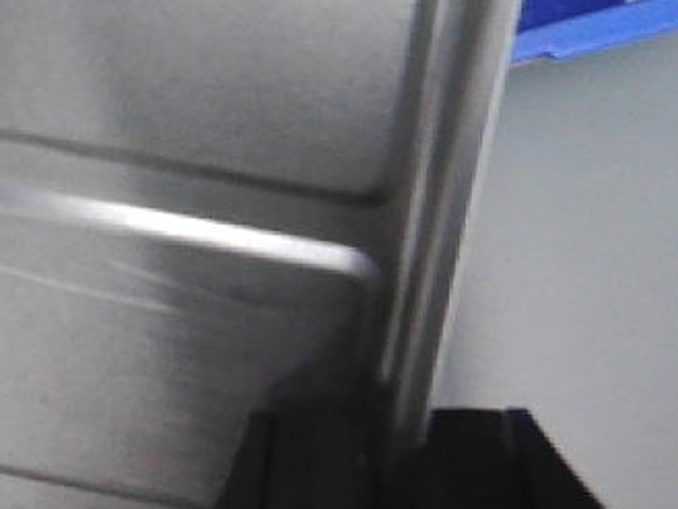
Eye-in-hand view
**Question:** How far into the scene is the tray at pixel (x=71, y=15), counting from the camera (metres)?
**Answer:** approximately 0.109 m

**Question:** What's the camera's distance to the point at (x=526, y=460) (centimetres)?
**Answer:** approximately 9.8 cm

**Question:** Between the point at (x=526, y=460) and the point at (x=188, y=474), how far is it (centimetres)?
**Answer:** approximately 5.2 cm

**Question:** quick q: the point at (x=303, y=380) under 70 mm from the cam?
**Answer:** no

